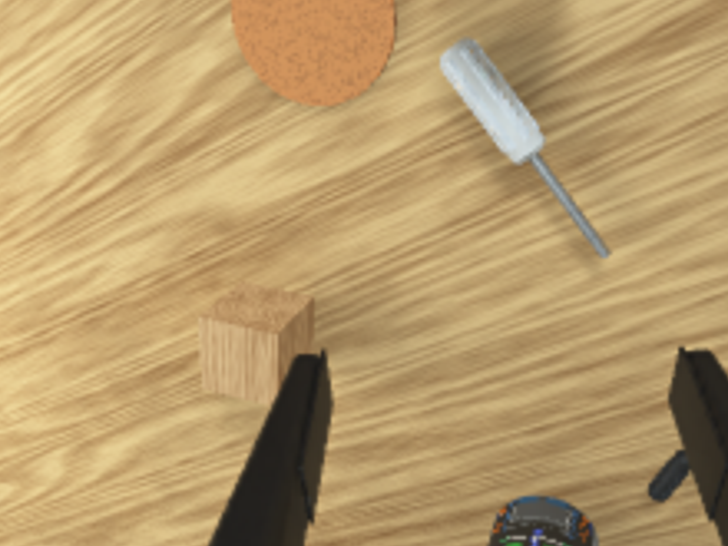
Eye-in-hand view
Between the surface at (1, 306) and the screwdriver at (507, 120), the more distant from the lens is the surface at (1, 306).
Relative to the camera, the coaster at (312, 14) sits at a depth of 420 mm.
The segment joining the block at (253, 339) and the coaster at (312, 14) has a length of 196 mm.
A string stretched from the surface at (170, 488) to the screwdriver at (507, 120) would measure 424 mm.
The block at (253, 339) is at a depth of 465 mm.
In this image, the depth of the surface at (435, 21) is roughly 400 mm.
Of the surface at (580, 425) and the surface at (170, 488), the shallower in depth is the surface at (580, 425).
